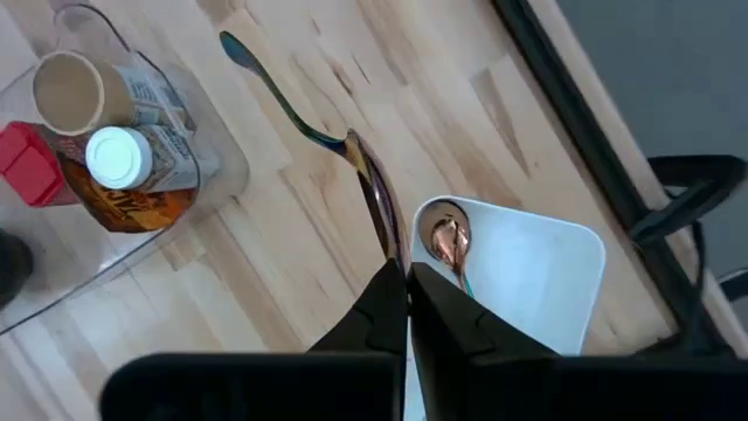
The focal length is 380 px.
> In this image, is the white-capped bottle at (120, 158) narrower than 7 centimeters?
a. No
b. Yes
b.
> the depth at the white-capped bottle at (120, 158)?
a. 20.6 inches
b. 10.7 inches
b.
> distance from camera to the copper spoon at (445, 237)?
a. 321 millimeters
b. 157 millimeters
a.
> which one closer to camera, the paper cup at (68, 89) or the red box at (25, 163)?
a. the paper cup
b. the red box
a.
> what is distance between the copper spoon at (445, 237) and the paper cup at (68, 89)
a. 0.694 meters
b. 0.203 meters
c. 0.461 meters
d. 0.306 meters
d.
